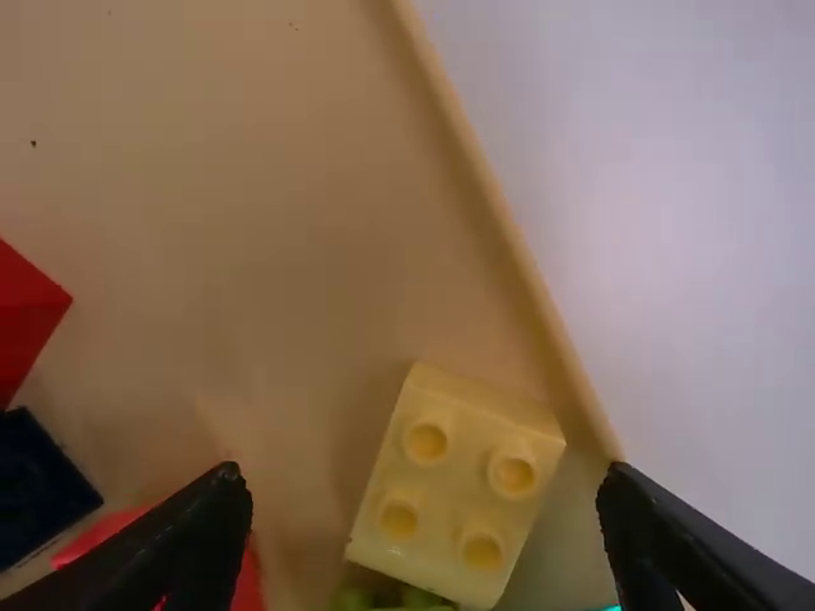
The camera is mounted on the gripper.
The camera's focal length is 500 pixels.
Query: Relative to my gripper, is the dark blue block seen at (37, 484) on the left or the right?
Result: Left!
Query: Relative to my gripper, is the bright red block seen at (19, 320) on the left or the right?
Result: Left!
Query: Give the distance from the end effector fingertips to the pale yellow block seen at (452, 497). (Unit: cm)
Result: It's 0.6 centimeters.
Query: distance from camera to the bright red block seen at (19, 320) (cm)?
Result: Approximately 10.9 centimeters.
